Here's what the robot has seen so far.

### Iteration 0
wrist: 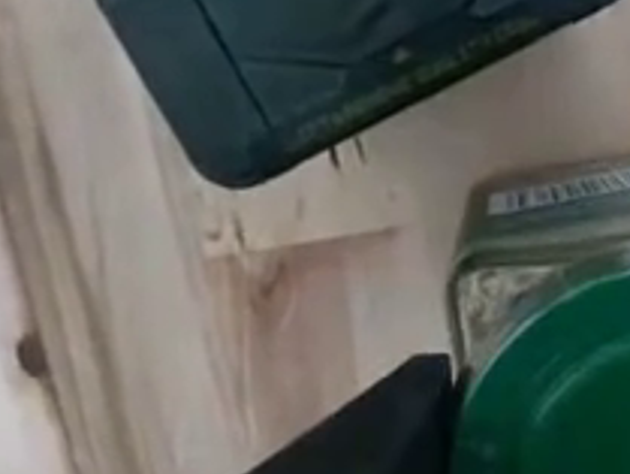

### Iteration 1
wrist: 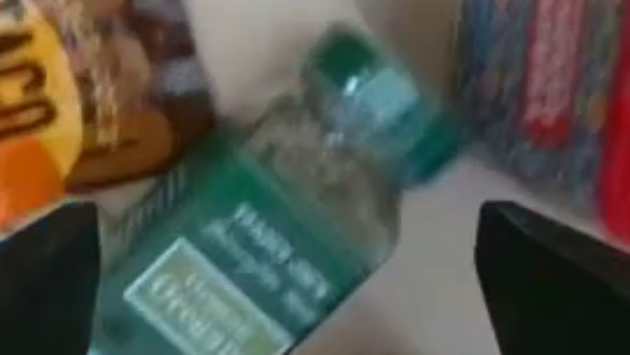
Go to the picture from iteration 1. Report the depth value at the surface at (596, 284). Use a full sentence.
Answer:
Seen from the camera, the surface at (596, 284) lies at a depth of 3.2 inches.
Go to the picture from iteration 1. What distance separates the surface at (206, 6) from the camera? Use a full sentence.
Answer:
The surface at (206, 6) lies at roughly 7.4 inches from the camera.
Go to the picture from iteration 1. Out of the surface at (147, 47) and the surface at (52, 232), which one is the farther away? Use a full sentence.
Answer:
Given the surface at (147, 47) and the surface at (52, 232), the farther one from the lens is the surface at (147, 47).
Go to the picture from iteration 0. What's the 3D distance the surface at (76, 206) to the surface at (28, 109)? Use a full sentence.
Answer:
The direct distance between the surface at (76, 206) and the surface at (28, 109) works out to 0.8 inches.
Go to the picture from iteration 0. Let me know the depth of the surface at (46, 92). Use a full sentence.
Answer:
Looking through the camera, the surface at (46, 92) is about 8.1 inches away.
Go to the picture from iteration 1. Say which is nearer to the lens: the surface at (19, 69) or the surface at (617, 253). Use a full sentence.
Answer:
Comparing how far the surface at (19, 69) and the surface at (617, 253) are from the camera, the nearer is the surface at (617, 253).
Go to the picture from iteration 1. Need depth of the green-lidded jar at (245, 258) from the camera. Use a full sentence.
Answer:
The green-lidded jar at (245, 258) has a depth from the camera of 6.4 inches.
